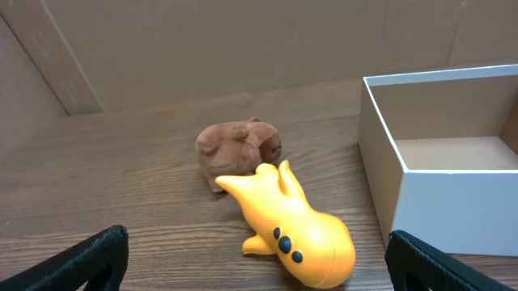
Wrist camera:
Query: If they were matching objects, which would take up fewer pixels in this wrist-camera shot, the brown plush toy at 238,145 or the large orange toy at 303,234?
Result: the brown plush toy
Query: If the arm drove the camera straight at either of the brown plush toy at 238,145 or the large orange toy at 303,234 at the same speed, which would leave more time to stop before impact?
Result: the brown plush toy
